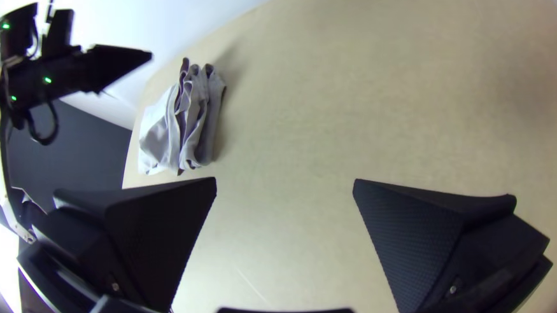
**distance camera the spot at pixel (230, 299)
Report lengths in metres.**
0.275 m

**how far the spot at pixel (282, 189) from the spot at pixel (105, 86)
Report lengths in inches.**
9.3 in

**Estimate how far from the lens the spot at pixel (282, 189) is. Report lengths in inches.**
10.6 in

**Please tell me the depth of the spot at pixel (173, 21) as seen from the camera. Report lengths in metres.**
0.472 m

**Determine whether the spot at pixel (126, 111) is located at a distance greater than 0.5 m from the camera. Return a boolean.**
true

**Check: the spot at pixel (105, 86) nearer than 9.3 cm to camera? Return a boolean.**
false

